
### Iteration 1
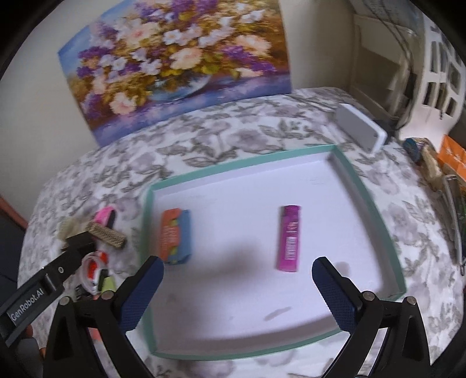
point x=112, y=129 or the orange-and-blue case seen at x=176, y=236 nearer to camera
orange-and-blue case seen at x=176, y=236

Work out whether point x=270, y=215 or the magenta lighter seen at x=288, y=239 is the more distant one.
point x=270, y=215

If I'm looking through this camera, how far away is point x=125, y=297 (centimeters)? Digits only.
6.1

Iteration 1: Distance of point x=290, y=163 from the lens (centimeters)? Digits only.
25.3

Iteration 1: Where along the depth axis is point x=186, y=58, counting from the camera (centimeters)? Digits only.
29.9


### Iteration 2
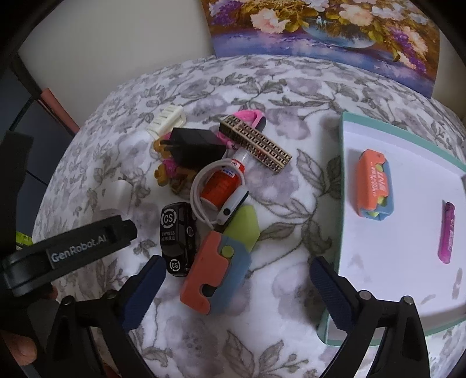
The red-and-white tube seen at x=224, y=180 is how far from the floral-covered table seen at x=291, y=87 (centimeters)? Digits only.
20.2


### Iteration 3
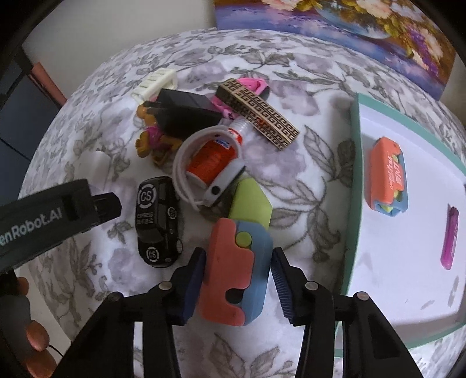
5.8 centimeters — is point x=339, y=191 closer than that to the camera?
no

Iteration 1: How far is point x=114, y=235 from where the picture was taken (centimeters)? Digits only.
22.5

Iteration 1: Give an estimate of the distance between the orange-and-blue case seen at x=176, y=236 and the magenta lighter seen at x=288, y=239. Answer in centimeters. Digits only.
13.0

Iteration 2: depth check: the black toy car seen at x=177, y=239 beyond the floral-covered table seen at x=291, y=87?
no

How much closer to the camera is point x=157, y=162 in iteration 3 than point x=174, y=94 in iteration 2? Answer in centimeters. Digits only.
15.2

